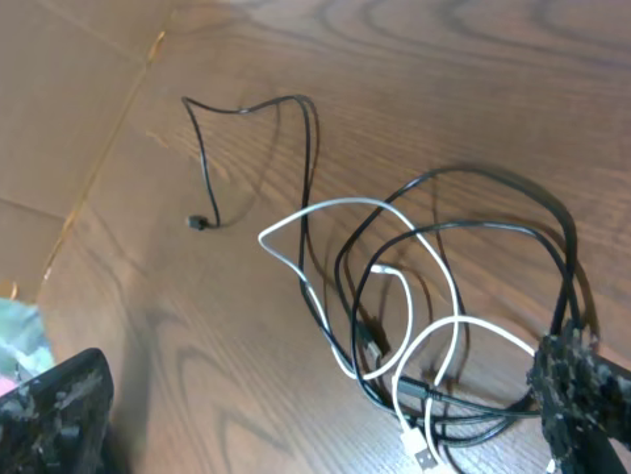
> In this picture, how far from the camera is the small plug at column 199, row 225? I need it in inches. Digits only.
22.3
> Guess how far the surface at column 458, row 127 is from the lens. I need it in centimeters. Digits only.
36.1
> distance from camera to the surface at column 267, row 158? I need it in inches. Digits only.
20.6
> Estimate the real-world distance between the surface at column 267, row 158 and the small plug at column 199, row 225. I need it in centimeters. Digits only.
13.3
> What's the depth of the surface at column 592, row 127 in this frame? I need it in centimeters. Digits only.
29.2
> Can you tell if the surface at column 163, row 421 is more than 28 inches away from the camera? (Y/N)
N
